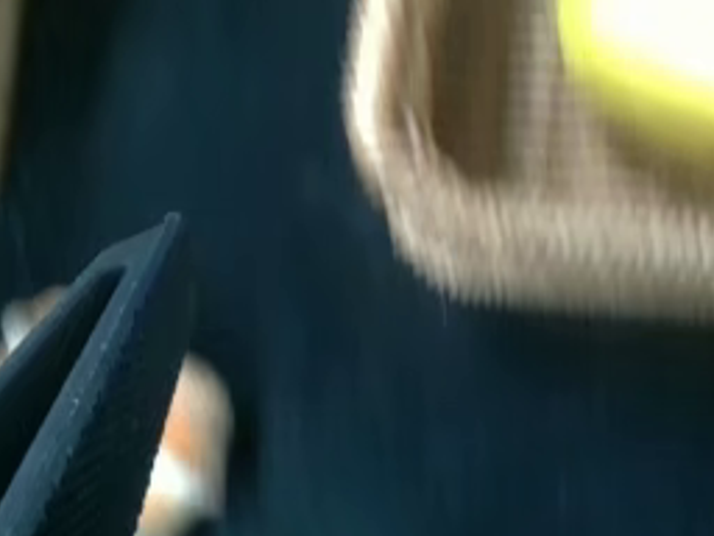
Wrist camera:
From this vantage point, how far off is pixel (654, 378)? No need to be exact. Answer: 9 in
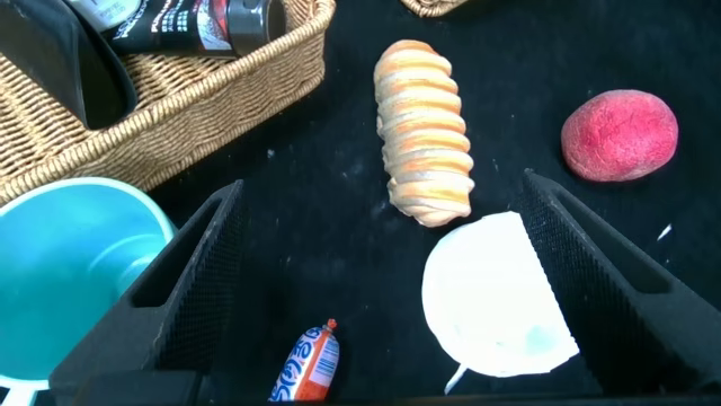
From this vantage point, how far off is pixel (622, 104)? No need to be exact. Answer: 10 in
